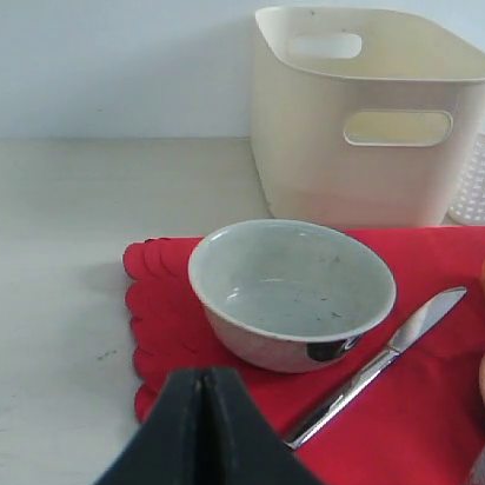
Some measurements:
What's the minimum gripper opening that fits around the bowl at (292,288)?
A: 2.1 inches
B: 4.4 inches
B
